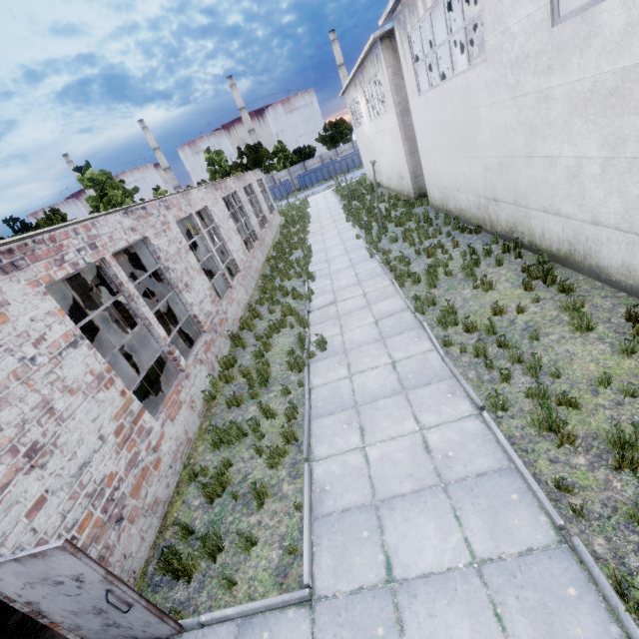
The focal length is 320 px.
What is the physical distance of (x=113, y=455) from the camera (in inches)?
208

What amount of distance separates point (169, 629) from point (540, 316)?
26.7 feet

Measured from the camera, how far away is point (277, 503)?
5.23m

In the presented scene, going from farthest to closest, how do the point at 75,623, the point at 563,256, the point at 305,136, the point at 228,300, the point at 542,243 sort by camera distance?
1. the point at 305,136
2. the point at 228,300
3. the point at 542,243
4. the point at 563,256
5. the point at 75,623

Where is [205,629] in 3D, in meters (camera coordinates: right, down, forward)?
(-1.46, 3.96, 4.08)

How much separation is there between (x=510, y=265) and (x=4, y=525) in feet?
36.4

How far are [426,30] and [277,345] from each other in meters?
14.3

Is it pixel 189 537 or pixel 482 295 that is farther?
pixel 482 295

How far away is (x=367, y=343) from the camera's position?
8.18 metres

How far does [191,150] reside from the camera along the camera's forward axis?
79062 mm

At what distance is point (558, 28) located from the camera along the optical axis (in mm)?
5867

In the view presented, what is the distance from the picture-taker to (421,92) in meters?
12.8

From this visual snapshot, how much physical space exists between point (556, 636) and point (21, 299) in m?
7.57

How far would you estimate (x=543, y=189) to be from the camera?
7.72 m

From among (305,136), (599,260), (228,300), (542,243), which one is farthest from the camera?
(305,136)

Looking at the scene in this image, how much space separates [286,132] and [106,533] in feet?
292

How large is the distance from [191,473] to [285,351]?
3744 millimetres

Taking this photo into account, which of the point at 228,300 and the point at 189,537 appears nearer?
the point at 189,537

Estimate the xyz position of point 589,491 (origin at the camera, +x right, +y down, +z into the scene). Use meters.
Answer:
(3.26, 2.08, 3.86)

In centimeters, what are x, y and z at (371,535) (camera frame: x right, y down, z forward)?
(71, 292, 431)

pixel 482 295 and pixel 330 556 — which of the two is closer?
pixel 330 556

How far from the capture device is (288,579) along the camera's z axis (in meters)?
4.22

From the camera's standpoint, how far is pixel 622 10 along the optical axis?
15.6 feet
